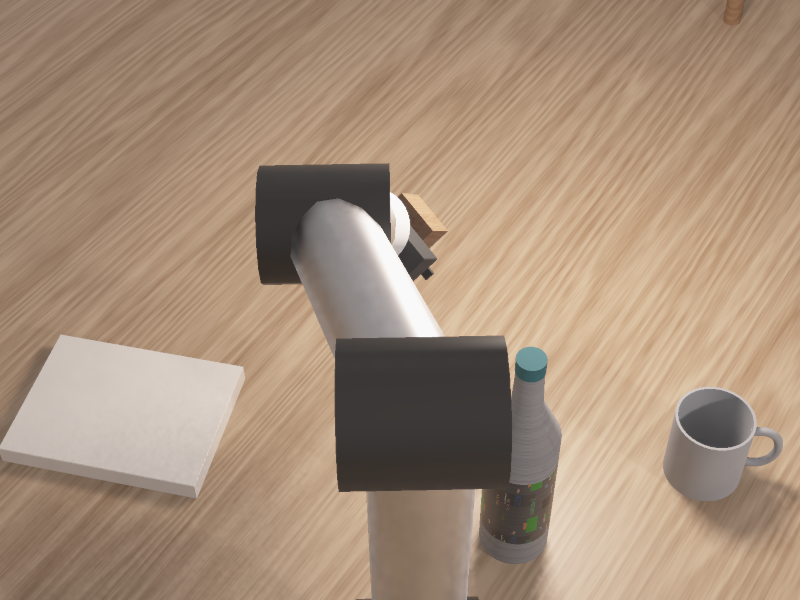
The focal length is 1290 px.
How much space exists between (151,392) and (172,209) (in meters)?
0.35

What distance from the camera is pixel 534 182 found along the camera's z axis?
1824 mm

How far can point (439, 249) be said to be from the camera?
5.689 ft

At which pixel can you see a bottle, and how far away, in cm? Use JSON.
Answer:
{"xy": [533, 470], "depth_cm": 127.6}

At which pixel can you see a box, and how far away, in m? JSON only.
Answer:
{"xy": [125, 415], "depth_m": 1.515}

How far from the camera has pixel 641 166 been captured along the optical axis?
1.85 m

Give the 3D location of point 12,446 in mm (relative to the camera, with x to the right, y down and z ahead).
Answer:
(-447, 169, 1485)

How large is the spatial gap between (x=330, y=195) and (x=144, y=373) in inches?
22.07

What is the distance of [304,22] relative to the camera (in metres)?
2.09

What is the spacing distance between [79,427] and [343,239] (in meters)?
0.61

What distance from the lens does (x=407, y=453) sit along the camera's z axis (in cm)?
83.3

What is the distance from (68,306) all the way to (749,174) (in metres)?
0.96

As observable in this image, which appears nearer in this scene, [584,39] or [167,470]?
[167,470]

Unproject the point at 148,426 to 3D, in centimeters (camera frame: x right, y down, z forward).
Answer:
(-29.3, 14.8, 150.3)

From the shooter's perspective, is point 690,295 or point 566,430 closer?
point 566,430

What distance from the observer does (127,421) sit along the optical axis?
1.51 metres

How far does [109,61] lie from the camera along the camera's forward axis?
2.02 m

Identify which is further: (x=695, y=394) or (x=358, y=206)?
(x=695, y=394)

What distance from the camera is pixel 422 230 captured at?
1.30 meters
